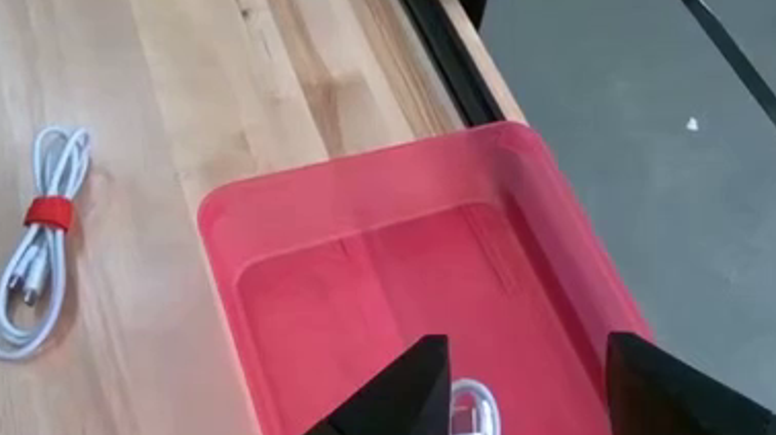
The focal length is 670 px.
Q1. The pink tray located at <403, 243>: left or right of the hand?
A1. left

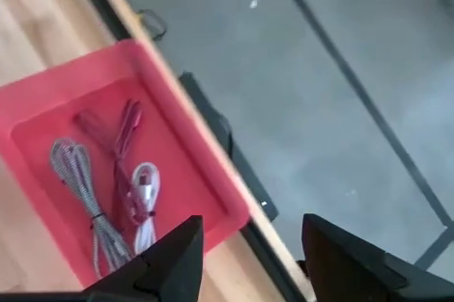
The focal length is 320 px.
Q2. The pink tray located at <24, 111>: left or right of the hand?
A2. left

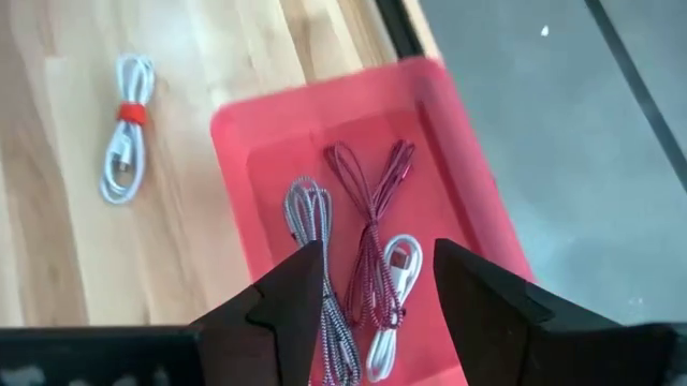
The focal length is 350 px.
Q3. The pink tray located at <394, 102>: left or right of the hand?
A3. right

